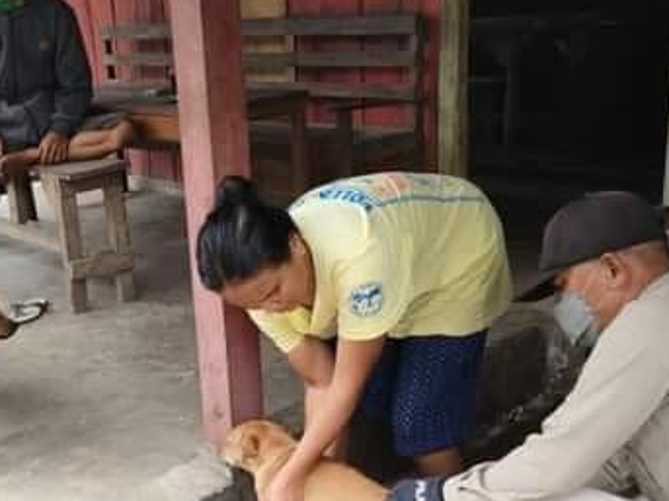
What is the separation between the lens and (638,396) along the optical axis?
2110mm

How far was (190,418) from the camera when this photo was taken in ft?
11.2

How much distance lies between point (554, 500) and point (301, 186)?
9.93 feet

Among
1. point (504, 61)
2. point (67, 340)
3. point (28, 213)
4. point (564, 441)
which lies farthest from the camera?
point (504, 61)

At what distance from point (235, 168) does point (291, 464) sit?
2.99 ft

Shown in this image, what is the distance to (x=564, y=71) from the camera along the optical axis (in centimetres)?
957

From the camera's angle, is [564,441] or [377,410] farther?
[377,410]

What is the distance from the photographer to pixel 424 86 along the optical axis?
565 cm

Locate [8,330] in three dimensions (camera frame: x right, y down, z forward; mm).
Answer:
(-1038, 253, 2905)

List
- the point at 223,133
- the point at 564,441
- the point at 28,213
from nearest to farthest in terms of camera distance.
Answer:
the point at 564,441, the point at 223,133, the point at 28,213

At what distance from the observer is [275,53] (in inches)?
250

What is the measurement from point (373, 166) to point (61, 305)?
2011 millimetres

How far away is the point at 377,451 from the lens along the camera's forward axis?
11.6 feet

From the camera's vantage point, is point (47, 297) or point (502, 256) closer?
point (502, 256)

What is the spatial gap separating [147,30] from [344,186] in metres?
4.80

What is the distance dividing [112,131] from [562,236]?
2.98m

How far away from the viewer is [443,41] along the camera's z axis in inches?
215

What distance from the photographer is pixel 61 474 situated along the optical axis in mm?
3011

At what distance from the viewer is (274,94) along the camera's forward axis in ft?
15.5

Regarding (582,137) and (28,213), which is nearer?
(28,213)

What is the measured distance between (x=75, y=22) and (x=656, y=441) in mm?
3598

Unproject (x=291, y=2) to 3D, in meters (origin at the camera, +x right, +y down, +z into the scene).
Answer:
(-0.29, -1.61, 6.26)

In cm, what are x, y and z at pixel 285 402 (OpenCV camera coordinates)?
(-19, 57, 352)
